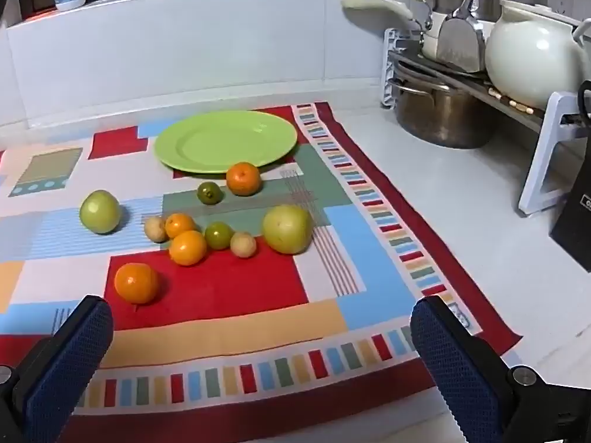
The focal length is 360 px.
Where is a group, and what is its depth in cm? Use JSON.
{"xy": [101, 211], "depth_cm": 37.2}
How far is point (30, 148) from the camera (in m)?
0.597
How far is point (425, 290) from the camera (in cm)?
30.7
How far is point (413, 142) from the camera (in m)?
0.573
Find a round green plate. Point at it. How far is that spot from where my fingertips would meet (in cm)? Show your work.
Where the fingertips would meet: pixel (265, 289), depth ≈ 12.9 cm
Round green plate: pixel (225, 141), depth ≈ 57.8 cm
Ahead = object depth - fingertip depth = 57.8 - 12.9 = 44.9 cm
Right of the fingertips ≈ -6.2 cm
Down from the fingertips ≈ -11.4 cm
Straight-line distance = √(ahead² + right² + down²) = √(44.9² + (-6.2)² + (-11.4)²) = 46.7 cm
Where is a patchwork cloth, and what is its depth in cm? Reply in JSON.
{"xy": [198, 332], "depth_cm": 28.1}
